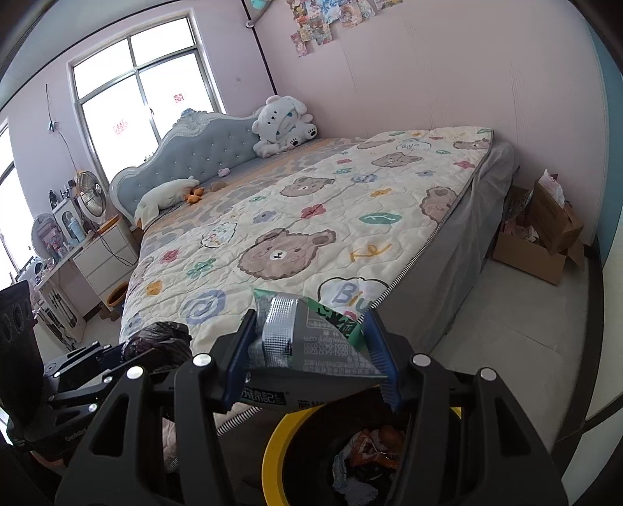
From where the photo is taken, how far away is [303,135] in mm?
2149

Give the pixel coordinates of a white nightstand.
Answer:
(105,257)

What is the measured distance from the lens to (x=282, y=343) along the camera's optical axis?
91 millimetres

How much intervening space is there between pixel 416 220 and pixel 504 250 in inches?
34.88

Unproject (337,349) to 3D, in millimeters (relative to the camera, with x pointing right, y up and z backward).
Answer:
(10, -39, -90)

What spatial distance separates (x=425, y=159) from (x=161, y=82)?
2.664 m

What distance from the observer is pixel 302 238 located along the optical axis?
23.06 inches

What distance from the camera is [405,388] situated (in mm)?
68

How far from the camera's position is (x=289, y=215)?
743 millimetres

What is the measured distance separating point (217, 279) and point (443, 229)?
54.4 centimetres

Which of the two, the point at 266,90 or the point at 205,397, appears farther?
the point at 266,90

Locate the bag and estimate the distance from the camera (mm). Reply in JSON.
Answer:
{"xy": [156, 339], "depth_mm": 140}

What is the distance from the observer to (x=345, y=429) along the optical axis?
1.231 feet

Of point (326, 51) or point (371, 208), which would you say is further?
point (326, 51)

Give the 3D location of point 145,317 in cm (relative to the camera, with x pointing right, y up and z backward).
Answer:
(-41.6, -15.8, -47.1)

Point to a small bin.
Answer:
[117, 296]

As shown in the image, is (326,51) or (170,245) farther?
(326,51)

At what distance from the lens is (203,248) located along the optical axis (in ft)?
2.374

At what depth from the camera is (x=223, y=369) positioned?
76 millimetres

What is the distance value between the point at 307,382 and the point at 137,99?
9.375ft
